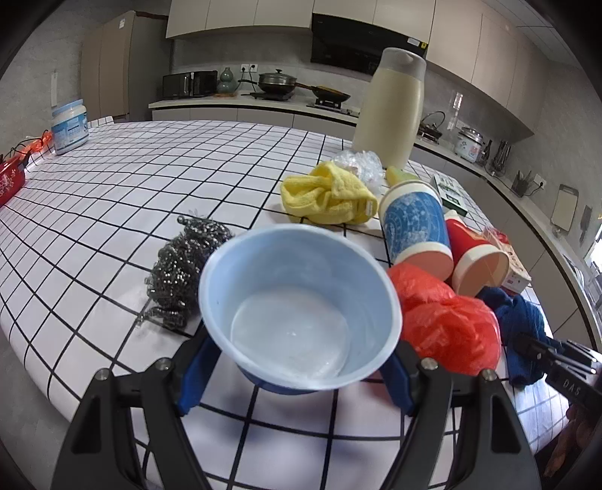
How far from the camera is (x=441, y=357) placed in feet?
0.314

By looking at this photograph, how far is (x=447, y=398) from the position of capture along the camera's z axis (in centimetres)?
5.1

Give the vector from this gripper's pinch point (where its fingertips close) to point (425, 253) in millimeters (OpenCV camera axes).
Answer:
(99, -37, 22)

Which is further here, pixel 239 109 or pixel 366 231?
pixel 239 109

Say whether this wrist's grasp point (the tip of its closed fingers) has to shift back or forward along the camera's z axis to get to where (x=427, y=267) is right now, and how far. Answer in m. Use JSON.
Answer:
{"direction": "forward", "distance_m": 0.028}

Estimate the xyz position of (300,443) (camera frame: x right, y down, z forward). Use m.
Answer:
(0.004, 0.098, 0.091)

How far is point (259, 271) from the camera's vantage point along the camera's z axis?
122mm

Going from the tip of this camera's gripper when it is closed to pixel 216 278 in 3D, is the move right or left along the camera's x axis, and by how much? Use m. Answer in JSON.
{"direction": "left", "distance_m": 0.034}

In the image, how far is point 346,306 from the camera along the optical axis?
4.83 inches

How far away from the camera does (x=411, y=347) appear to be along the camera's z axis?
0.084 m

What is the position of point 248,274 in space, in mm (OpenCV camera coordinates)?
(-24, 9, 119)

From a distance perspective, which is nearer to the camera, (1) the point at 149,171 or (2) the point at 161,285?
(2) the point at 161,285

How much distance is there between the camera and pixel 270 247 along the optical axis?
0.392ft

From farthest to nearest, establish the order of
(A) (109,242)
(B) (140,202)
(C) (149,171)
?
(C) (149,171)
(B) (140,202)
(A) (109,242)

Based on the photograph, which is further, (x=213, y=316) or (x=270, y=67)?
(x=270, y=67)

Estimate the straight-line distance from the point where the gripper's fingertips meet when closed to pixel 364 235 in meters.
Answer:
0.139

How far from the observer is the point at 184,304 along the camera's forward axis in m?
0.124

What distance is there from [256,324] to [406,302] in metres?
0.087

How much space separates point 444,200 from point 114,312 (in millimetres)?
397

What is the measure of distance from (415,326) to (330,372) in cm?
5.2

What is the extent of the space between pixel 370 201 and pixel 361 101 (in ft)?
6.711

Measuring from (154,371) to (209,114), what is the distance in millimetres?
1926

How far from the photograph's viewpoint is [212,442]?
84 mm

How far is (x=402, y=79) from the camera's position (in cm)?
29.3

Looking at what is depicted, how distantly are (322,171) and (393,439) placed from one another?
22.3cm

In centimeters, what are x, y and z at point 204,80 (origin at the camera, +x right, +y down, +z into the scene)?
(-78.2, -153.8, 144.7)

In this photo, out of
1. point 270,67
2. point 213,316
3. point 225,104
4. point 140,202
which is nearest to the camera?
point 213,316
